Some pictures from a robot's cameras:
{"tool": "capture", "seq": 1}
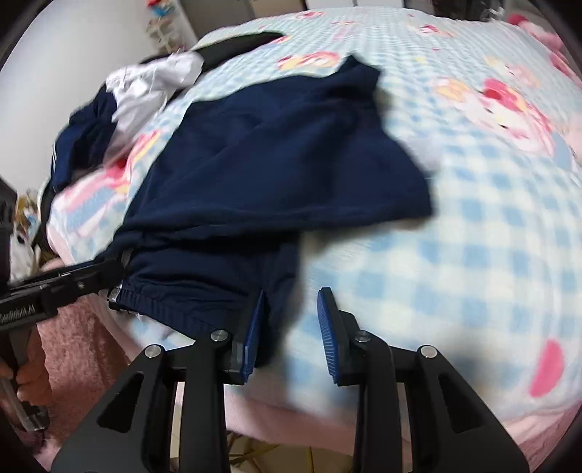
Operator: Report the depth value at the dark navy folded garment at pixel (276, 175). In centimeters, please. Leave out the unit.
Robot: 14.4
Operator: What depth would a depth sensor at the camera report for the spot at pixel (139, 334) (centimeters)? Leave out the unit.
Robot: 12.9
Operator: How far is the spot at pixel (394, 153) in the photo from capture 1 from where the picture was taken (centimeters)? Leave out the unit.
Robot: 14.2
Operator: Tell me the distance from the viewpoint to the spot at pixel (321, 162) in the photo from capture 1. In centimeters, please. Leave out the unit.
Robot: 14.7
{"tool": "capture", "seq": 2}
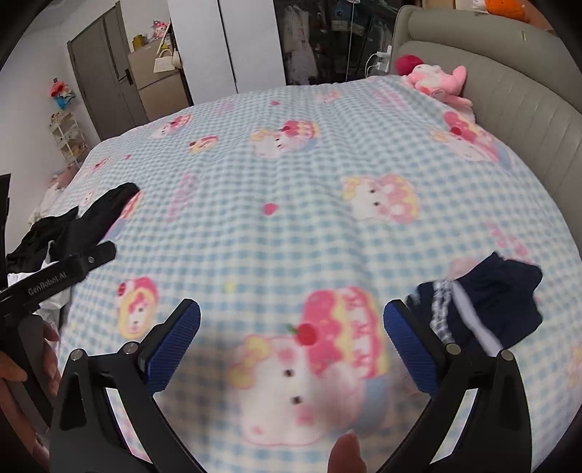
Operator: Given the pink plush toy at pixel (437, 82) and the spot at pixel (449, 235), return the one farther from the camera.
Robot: pink plush toy at pixel (437, 82)
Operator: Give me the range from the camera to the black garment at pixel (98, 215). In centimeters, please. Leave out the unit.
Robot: 45.5
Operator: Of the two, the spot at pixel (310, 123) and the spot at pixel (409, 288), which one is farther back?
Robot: spot at pixel (310, 123)
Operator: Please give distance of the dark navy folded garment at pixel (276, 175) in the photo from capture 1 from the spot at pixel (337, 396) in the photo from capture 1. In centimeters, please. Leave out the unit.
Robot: 13.5
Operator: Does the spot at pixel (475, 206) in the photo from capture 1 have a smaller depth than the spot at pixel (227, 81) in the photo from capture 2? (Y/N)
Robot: Y.
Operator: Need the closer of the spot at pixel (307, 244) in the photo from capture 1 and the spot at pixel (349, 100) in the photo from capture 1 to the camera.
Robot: spot at pixel (307, 244) in the photo from capture 1
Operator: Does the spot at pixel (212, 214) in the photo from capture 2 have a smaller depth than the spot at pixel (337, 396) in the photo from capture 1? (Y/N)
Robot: N.
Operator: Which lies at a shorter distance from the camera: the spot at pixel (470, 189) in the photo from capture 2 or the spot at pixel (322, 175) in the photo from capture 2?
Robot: spot at pixel (470, 189) in the photo from capture 2
